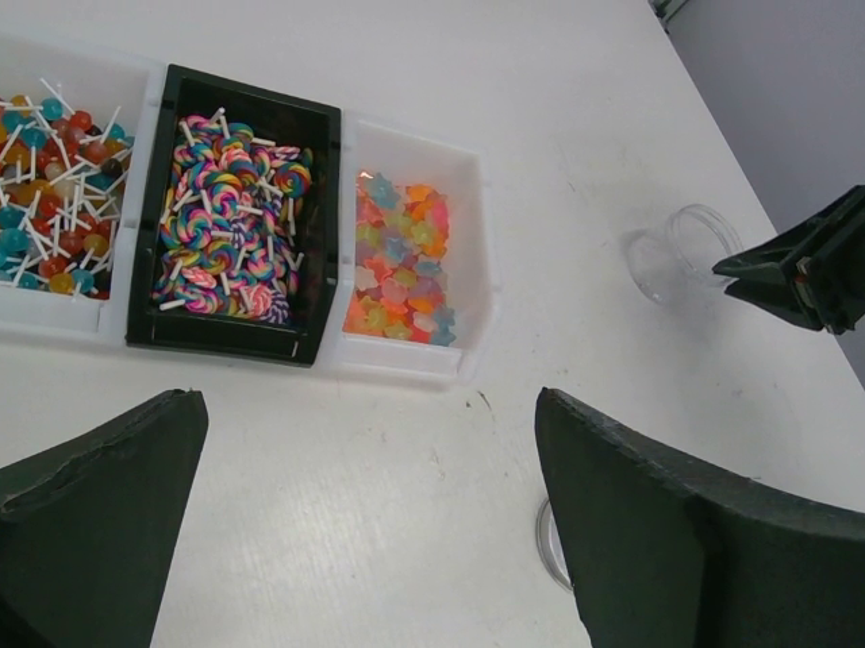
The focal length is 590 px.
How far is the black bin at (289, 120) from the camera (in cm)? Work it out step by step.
Physical size ≈ 18.3 cm
Edges: (224, 354), (261, 89)
Size in pixels = √((261 - 224)² + (354 - 89)²) = 268 px
Depth = focal length · physical size / size in pixels = 590 · 18.3 / 268 = 40.3 cm
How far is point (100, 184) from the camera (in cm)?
40.4
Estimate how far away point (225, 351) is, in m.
0.38
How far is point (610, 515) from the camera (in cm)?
10.0
